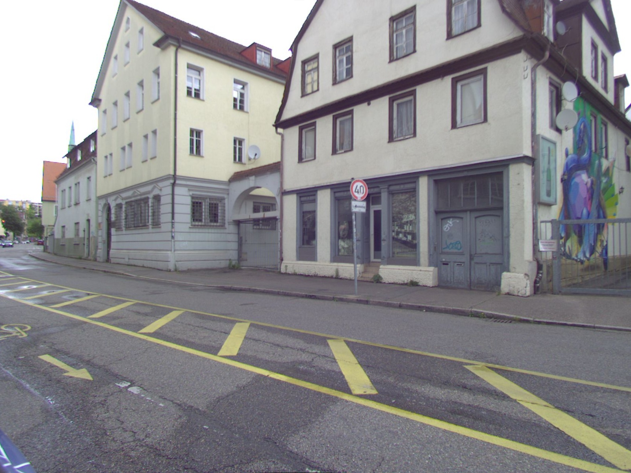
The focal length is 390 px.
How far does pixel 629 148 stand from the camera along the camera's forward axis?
62.0ft

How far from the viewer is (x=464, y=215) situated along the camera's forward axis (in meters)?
12.0

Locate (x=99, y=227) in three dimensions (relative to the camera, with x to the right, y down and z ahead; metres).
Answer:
(-14.82, -0.61, 26.49)

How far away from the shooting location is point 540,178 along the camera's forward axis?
437 inches

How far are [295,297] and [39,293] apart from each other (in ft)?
24.5

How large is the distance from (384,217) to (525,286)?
16.1ft

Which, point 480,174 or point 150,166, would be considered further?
point 150,166

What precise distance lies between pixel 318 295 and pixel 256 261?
38.0ft

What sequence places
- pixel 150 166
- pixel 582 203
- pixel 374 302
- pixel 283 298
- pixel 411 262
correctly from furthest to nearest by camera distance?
pixel 150 166 > pixel 582 203 > pixel 411 262 > pixel 283 298 > pixel 374 302

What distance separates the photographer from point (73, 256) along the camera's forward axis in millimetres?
32092

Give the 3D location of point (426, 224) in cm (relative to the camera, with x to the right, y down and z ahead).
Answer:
(353, -39, 1272)

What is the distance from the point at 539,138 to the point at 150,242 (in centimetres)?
1772

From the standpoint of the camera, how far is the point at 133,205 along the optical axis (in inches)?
875

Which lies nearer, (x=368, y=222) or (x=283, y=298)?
(x=283, y=298)

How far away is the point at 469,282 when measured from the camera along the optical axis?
11.9m

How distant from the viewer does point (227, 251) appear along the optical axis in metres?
20.8

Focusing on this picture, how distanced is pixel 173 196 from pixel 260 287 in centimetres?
854

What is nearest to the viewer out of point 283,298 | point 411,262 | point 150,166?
point 283,298

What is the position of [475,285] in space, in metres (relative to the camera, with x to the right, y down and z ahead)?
(4.71, 1.43, 11.82)

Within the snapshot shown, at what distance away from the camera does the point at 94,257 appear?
27.4 m

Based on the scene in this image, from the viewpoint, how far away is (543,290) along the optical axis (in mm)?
11054

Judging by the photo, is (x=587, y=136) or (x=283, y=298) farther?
(x=587, y=136)

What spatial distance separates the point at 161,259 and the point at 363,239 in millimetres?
10428
